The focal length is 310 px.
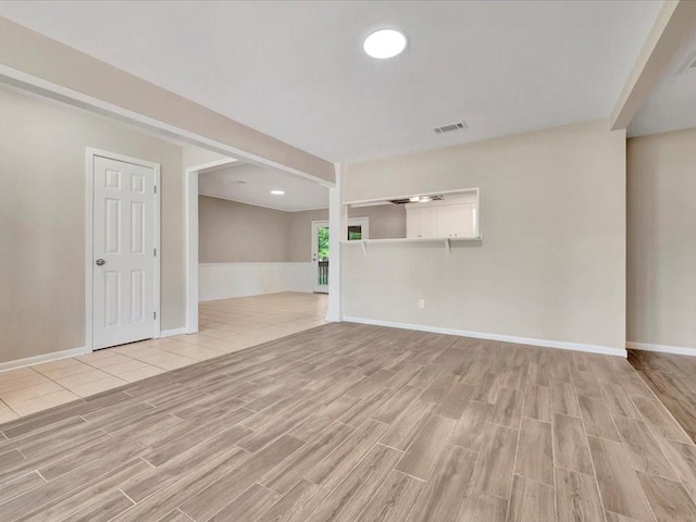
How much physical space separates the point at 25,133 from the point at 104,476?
3.34 metres

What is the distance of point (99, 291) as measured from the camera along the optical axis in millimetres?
3533

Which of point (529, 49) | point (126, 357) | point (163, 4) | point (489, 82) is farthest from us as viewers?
point (126, 357)

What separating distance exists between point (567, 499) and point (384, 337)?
9.01ft

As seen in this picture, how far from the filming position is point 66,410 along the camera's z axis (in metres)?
2.14

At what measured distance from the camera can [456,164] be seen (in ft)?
13.7

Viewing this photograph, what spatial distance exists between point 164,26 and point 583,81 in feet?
10.4

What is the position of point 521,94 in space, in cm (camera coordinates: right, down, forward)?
(155, -149, 281)

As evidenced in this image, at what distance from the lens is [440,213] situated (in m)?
4.46

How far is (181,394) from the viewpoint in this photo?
238 centimetres

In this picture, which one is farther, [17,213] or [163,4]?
[17,213]

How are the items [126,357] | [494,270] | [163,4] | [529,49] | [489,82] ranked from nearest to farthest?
1. [163,4]
2. [529,49]
3. [489,82]
4. [126,357]
5. [494,270]

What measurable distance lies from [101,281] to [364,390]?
3215 mm

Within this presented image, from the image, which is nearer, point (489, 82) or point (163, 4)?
point (163, 4)

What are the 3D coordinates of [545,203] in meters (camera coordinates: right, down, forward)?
(2.28, -0.66, 3.63)

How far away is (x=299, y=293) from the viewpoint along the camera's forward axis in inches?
369

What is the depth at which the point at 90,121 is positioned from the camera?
136 inches

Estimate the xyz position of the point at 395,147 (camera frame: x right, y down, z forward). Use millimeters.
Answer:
(638, -1532, 4242)

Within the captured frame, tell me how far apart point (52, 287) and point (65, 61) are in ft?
7.24

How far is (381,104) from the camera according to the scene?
3.02 m

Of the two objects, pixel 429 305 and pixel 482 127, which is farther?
pixel 429 305

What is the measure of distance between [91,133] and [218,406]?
334 centimetres

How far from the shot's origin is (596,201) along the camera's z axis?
338 centimetres
